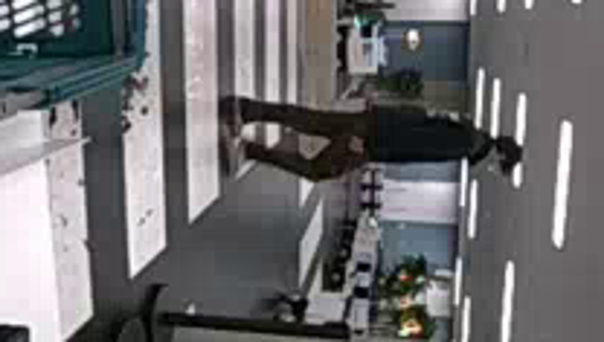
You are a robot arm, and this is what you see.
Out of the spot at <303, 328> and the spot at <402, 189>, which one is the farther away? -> spot at <402, 189>
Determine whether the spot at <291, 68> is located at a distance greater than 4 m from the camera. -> Yes
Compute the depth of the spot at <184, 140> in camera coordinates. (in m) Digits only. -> 3.16
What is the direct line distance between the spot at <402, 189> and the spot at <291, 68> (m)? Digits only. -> 8.42
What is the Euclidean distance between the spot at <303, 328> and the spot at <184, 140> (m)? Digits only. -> 1.09
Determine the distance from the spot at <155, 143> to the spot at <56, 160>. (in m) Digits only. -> 0.83
